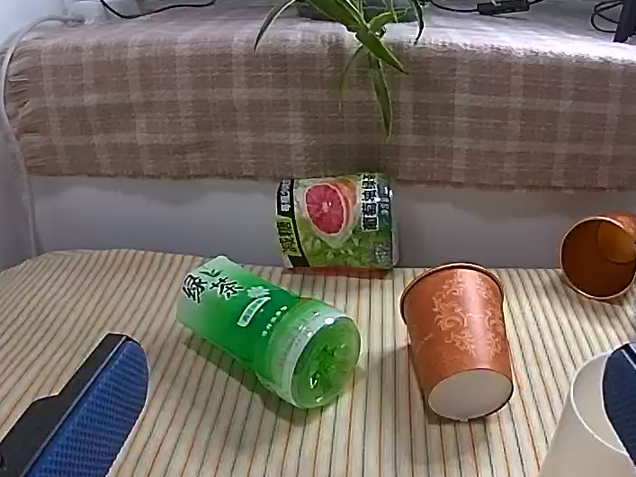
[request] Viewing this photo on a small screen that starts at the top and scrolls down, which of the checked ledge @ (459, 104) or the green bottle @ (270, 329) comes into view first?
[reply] the checked ledge
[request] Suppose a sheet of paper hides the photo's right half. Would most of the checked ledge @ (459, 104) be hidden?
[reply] yes
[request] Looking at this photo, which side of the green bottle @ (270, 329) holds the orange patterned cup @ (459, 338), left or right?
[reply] right
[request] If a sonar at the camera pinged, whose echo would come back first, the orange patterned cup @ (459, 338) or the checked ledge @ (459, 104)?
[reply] the orange patterned cup
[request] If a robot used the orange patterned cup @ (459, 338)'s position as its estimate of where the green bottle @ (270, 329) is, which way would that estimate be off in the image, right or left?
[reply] right
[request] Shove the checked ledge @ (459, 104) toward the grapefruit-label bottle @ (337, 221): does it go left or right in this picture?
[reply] left
